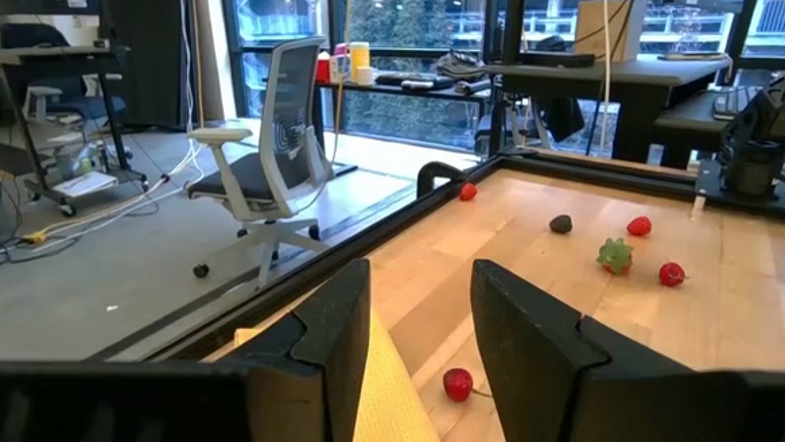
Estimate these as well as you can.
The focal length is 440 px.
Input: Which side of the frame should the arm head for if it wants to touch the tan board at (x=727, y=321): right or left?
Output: right
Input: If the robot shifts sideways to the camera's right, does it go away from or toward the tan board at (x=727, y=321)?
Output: toward
